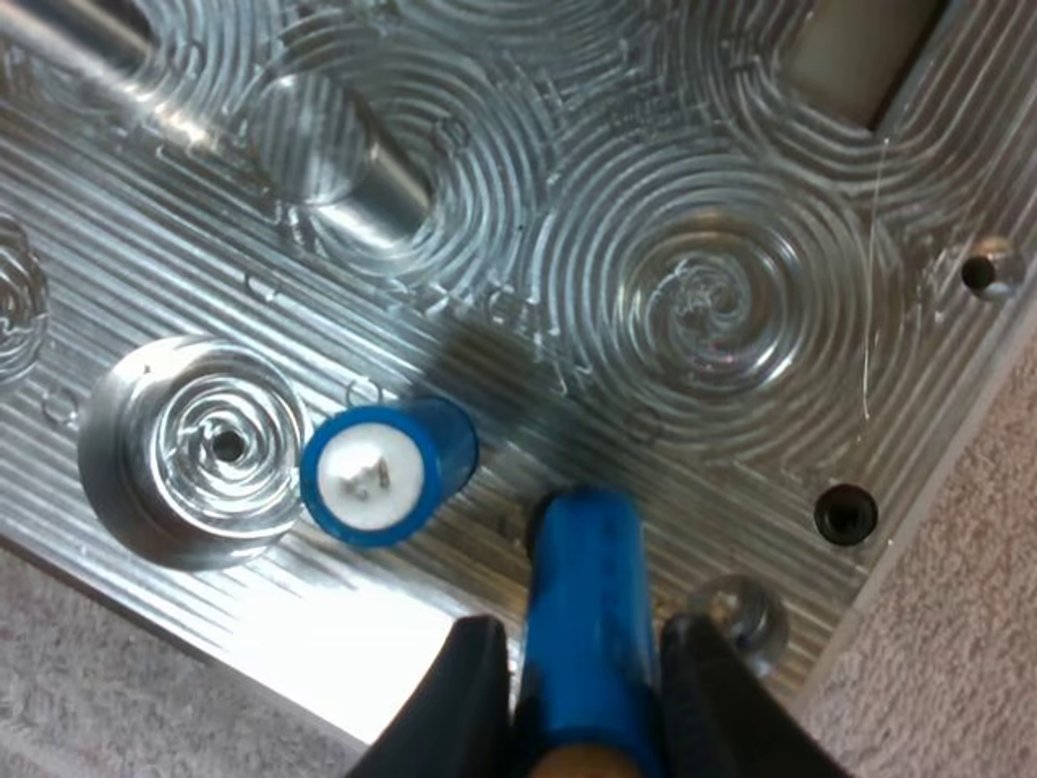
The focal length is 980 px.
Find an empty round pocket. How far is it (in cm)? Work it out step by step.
Location: (192, 446)
Edge pixels: (190, 337), (190, 571)
Apparent size = 571 − 337 = 234 px
True size ≈ 4.1 cm
Depth = focal length × true size / apparent size = 980 × 4.1 / 234 = 17.2 cm
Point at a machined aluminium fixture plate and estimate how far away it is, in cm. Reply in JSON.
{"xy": [681, 195], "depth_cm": 16.7}
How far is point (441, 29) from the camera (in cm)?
16.6
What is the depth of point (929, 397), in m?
0.17
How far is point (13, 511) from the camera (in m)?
0.17
